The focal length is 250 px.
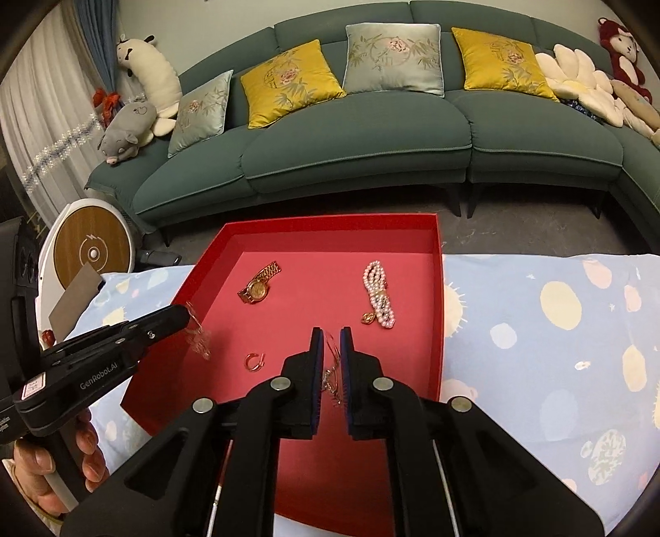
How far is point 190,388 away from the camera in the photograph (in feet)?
0.65

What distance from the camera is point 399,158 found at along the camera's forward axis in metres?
0.62

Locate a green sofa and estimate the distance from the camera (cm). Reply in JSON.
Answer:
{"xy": [363, 124], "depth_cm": 63.5}

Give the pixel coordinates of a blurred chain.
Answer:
(198, 339)

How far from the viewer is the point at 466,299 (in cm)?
19.7

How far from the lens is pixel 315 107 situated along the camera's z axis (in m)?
0.82

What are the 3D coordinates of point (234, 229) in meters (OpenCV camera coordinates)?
(-0.116, -0.047, 0.290)

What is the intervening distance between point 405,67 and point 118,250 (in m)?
1.50

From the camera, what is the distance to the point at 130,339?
0.11 metres

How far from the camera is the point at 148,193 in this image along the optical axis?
89.0cm

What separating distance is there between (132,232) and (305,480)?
4.579ft

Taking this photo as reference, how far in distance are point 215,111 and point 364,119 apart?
777 millimetres

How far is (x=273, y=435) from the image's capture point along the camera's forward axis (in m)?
0.06

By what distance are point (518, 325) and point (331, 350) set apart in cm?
16.1

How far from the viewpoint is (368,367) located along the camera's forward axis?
0.09m

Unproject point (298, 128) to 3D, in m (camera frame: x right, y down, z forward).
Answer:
(-0.101, -0.444, 0.721)

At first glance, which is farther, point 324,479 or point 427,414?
point 324,479

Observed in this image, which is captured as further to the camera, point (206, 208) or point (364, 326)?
point (206, 208)

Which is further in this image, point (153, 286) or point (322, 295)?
point (153, 286)

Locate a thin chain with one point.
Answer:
(332,372)
